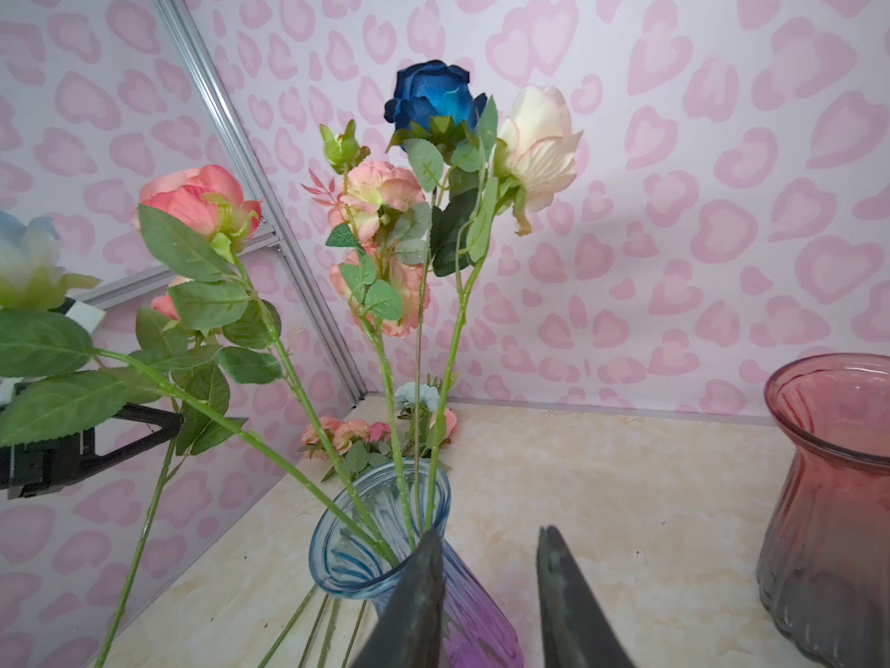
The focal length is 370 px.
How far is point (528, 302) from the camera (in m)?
0.623
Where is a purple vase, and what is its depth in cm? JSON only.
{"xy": [352, 571], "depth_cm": 25.5}
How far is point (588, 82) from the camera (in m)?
0.449
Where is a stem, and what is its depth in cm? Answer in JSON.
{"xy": [129, 360], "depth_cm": 22.7}
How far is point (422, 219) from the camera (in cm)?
29.6
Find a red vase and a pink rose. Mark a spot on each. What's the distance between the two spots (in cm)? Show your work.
Red vase: at (882, 423), depth ≈ 24.0 cm
Pink rose: at (381, 184), depth ≈ 27.3 cm
Gap across the image ≈ 36.6 cm
Depth gap = 27.3 − 24.0 = 3.3 cm
Distance = √(gap across the image² + depth gap²) = √(36.6² + 3.3²) = 36.7 cm
